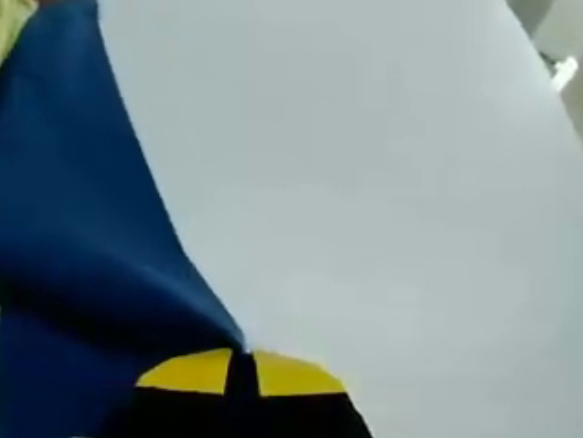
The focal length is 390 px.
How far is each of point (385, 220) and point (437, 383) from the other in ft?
0.268

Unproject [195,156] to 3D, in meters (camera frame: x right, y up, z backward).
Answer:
(-0.046, 0.030, -0.181)

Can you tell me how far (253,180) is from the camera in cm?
18.2

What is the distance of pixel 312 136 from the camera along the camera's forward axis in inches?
8.07

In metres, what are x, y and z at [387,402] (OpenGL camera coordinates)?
(0.041, -0.075, -0.144)

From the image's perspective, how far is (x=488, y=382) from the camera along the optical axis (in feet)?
0.514

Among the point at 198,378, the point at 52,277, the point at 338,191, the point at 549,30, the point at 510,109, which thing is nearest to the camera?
the point at 198,378

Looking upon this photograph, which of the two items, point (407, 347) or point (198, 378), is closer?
point (198, 378)

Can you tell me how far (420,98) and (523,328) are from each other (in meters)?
0.161

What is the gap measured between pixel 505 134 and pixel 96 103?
0.269m

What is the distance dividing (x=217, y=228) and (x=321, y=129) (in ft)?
0.276

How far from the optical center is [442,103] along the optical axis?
0.250 meters

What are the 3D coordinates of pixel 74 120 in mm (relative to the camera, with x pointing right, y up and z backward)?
(-101, 45, -157)

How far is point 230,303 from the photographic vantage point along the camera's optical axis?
15.0cm

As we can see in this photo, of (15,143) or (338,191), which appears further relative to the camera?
(338,191)

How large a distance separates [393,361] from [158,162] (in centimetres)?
13.9

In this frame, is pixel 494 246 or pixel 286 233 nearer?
pixel 286 233

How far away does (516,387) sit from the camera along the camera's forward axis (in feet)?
0.518

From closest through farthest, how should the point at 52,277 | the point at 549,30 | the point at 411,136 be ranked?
the point at 52,277
the point at 411,136
the point at 549,30

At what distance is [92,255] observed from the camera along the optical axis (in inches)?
4.79

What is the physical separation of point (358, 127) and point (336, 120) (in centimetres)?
1.3

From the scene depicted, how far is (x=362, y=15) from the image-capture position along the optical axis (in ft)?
0.949

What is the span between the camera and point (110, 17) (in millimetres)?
223
